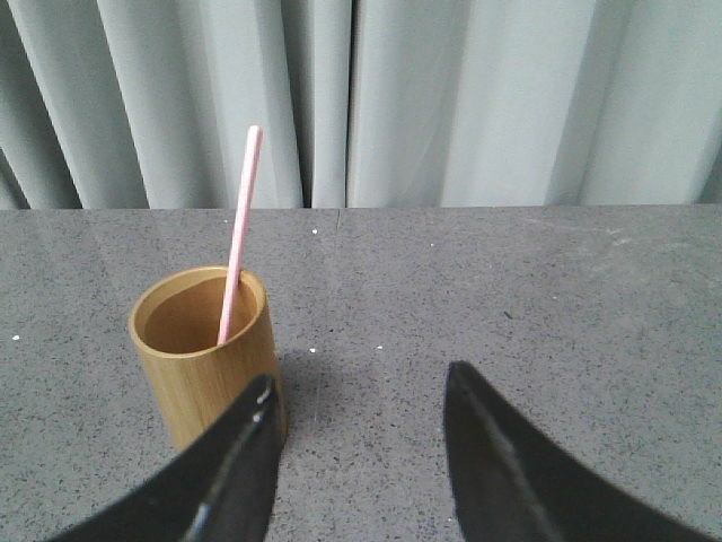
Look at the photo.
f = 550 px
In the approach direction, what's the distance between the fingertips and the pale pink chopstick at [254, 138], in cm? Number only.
25.3

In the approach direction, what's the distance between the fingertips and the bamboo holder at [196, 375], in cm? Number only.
16.7

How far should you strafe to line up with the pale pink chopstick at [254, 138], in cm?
6.9 left

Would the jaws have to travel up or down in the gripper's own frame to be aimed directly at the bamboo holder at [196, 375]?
down

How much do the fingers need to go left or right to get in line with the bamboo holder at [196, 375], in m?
0.093 left

